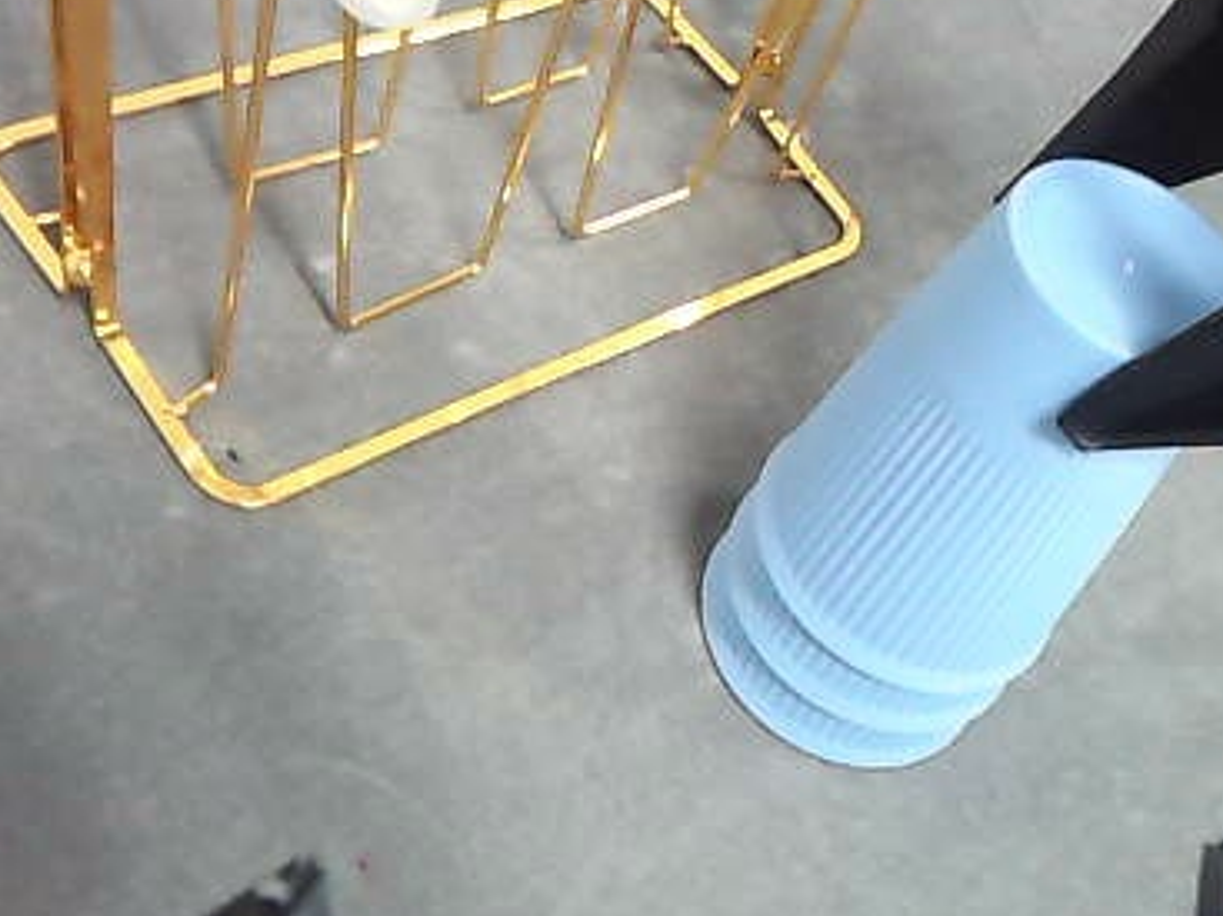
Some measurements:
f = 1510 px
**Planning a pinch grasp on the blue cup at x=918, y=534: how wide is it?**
~2.8 inches.

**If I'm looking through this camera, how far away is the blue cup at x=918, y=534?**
~12.9 inches.

